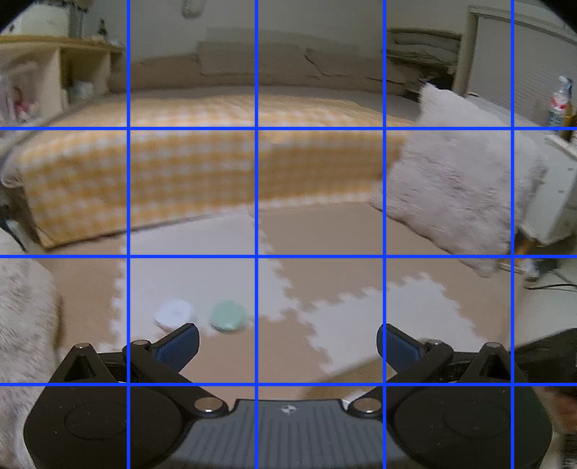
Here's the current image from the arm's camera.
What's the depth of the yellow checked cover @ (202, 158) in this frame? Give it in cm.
approx. 46.4 centimetres
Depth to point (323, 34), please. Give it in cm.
approx. 145.4 centimetres
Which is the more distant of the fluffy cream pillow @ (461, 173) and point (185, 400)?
the fluffy cream pillow @ (461, 173)
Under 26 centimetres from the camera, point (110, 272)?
no
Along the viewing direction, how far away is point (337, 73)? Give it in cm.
approx. 140.9 centimetres
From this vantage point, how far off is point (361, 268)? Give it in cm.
approx. 48.9 centimetres
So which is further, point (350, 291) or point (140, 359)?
point (350, 291)
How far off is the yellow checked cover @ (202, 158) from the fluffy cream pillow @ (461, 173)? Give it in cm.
approx. 53.6 centimetres
